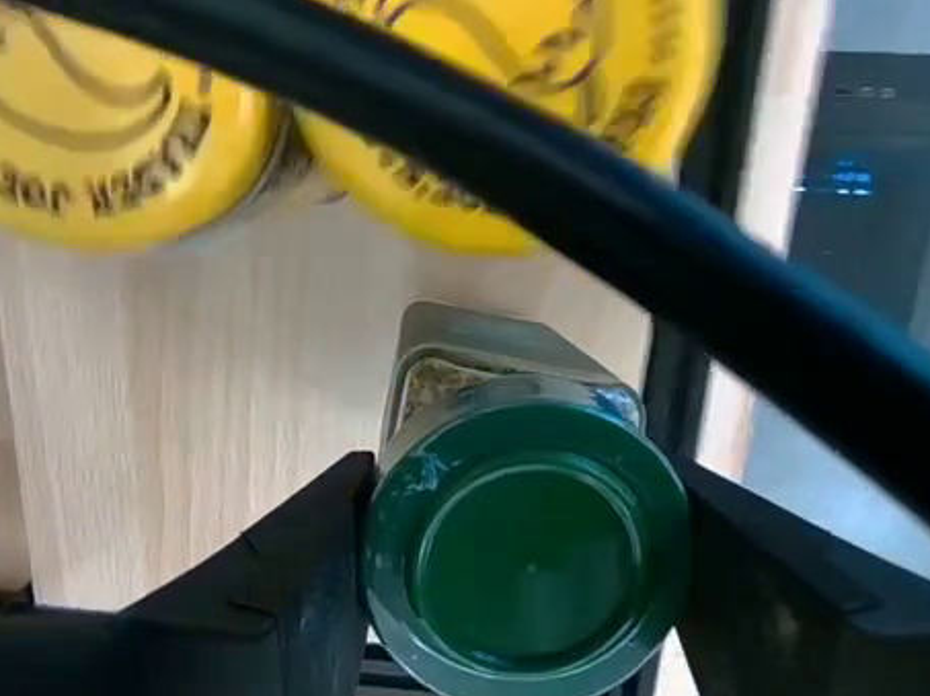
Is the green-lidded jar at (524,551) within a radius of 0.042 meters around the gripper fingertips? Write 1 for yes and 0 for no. 1
